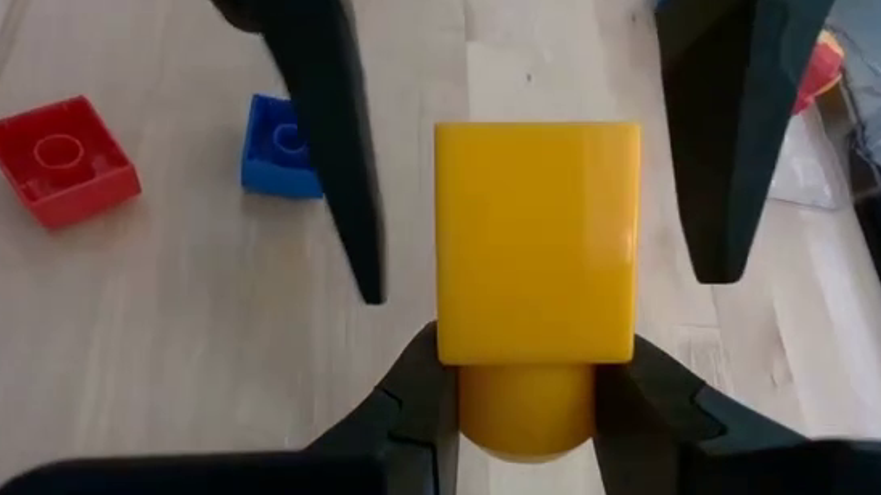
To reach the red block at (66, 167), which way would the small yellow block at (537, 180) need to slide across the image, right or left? left
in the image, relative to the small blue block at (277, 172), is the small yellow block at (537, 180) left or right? right
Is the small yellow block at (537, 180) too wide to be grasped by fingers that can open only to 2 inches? No
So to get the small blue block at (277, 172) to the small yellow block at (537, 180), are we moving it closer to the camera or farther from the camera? closer
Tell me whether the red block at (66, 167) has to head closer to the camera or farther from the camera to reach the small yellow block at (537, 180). closer
